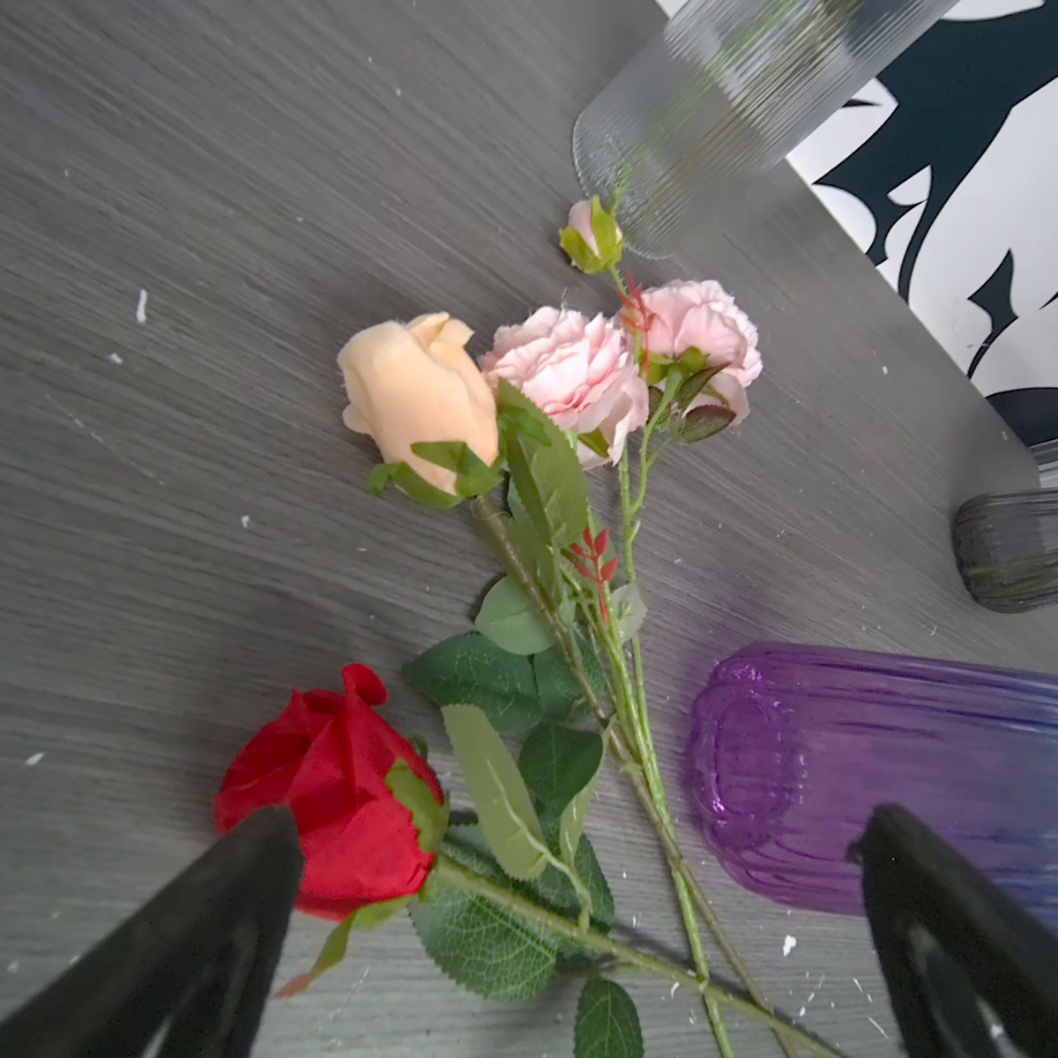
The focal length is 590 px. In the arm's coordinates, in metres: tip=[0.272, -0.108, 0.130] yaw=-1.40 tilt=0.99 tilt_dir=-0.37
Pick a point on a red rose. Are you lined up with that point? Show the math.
Red rose: at (317, 762)
Where the gripper would land if lowered straight down: (384, 803)
Offset right in the picture: about -0.017 m
Offset up in the picture: about 0.010 m
Picture right, in the arm's axes = (cos(yaw), sin(yaw)) = (cos(-1.40), sin(-1.40)) = (0.170, -0.985)
Picture up, in the arm's axes = (-sin(yaw), cos(yaw)) = (0.985, 0.170)
Move = offset right * picture right + offset up * picture up = -0.017 * (0.170, -0.985) + 0.010 * (0.985, 0.170) = (0.007, 0.018) m
New position = tip + move = (0.272, -0.108) + (0.007, 0.018) = (0.279, -0.090) m
Length of the move = sqrt(0.007^2 + 0.018^2) = 0.019 m
Lined up (within 0.02 m)? 0.019 < 0.02, so yes
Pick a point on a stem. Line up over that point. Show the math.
Stem: at (453, 875)
Where the gripper would land if lowered straight down: (384, 803)
Offset right in the picture: about 0.033 m
Offset up in the picture: about -0.022 m
Picture right, in the arm's axes = (cos(yaw), sin(yaw)) = (cos(-1.40), sin(-1.40)) = (0.170, -0.985)
Picture up, in the arm's axes = (-sin(yaw), cos(yaw)) = (0.985, 0.170)
Move = offset right * picture right + offset up * picture up = 0.033 * (0.170, -0.985) + (-0.022) * (0.985, 0.170) = (-0.016, -0.036) m
New position = tip + move = (0.272, -0.108) + (-0.016, -0.036) = (0.256, -0.144) m
Length of the move = sqrt((-0.016)^2 + (-0.036)^2) = 0.039 m
Already lined up (within 0.02 m)? 0.039 >= 0.02, so no
